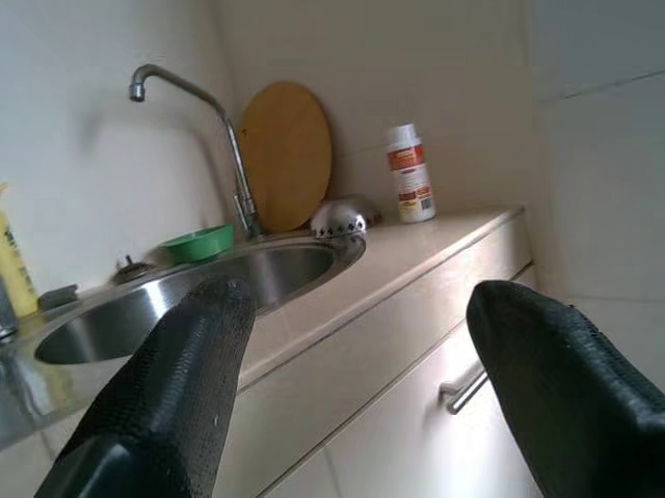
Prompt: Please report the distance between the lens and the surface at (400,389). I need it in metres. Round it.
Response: approx. 0.38 m

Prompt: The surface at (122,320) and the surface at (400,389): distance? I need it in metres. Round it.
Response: approx. 0.46 m

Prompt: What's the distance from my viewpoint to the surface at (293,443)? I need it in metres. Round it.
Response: approx. 0.29 m

